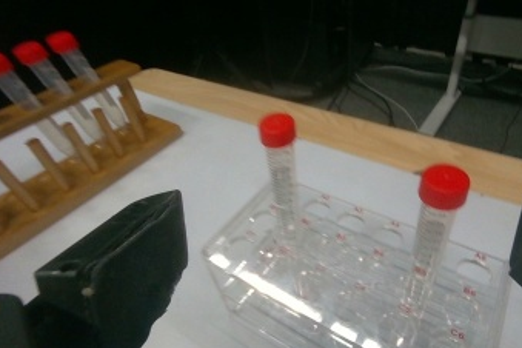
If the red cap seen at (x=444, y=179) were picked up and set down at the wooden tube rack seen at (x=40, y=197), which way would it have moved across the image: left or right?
left
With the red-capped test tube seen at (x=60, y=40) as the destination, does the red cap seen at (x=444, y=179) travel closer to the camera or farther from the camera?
farther
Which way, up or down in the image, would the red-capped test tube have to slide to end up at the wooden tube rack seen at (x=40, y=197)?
down
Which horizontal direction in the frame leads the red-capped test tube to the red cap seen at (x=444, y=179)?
right
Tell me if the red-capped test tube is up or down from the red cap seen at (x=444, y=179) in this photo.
up
